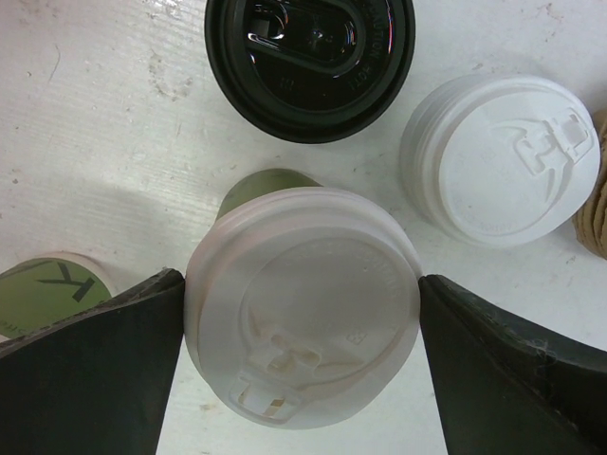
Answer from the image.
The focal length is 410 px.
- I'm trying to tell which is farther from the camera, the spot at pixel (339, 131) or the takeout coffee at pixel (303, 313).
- the spot at pixel (339, 131)
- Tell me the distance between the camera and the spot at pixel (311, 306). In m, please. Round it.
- 0.13 metres
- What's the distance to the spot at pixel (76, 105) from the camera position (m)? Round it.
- 0.22 metres
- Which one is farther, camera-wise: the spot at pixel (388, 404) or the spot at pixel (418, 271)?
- the spot at pixel (388, 404)
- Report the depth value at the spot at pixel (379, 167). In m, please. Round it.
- 0.25 metres
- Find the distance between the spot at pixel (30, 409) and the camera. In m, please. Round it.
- 0.07 metres
